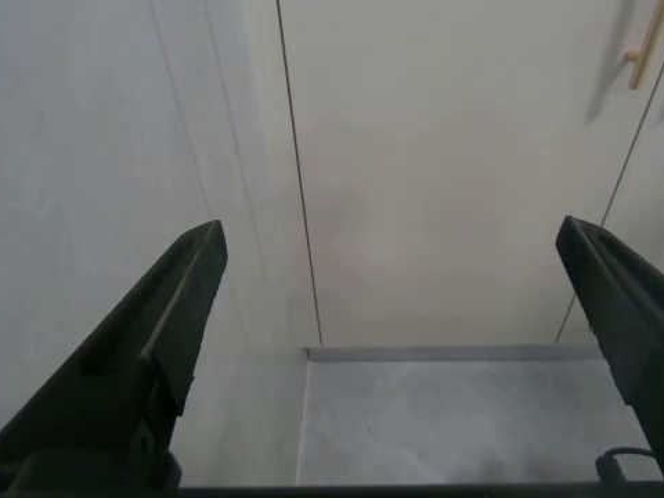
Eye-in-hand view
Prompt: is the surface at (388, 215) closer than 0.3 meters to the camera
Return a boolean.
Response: false

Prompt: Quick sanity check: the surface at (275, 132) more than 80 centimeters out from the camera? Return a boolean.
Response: false

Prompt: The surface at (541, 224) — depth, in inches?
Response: Approximately 21.7 inches.

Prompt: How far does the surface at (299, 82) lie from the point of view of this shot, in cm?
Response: Somewhere near 45.7 centimeters.

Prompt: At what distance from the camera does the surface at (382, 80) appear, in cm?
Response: Somewhere near 44.8 centimeters.

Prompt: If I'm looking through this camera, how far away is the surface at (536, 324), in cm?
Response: It's roughly 69.3 centimeters from the lens.

